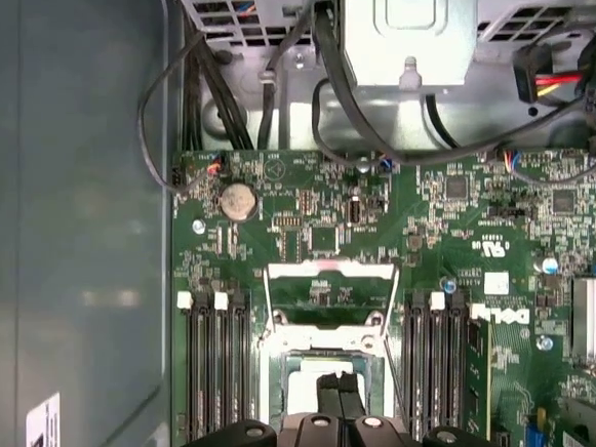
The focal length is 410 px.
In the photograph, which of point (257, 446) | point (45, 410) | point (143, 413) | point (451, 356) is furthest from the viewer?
point (451, 356)

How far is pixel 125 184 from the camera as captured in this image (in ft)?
0.599

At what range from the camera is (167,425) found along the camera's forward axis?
0.764 feet

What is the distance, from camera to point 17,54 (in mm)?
106

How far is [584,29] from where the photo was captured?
20.9cm

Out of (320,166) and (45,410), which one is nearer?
(45,410)

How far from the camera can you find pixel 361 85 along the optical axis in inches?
5.99

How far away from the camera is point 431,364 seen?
226 mm

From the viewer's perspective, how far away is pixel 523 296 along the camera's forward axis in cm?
22.7

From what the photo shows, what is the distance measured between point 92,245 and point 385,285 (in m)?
0.151

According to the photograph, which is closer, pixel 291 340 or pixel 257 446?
pixel 257 446

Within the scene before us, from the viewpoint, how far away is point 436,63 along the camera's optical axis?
0.150 meters

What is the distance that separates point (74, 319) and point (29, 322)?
2.5cm

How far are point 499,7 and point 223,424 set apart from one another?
26.3 cm

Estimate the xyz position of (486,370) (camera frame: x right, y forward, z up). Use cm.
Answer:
(9.1, 19.7, -7.1)

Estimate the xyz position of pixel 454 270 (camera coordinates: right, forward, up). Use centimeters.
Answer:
(8.8, 22.9, -2.6)

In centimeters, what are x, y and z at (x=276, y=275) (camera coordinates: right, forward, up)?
(-1.2, 23.1, -2.9)

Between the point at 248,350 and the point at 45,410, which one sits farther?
the point at 248,350

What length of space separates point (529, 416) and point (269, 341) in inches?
5.96

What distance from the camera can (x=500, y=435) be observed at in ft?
0.715

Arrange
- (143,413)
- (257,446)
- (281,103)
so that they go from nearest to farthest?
(257,446) → (143,413) → (281,103)

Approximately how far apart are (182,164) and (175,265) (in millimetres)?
59

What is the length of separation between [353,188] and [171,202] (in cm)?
10.5
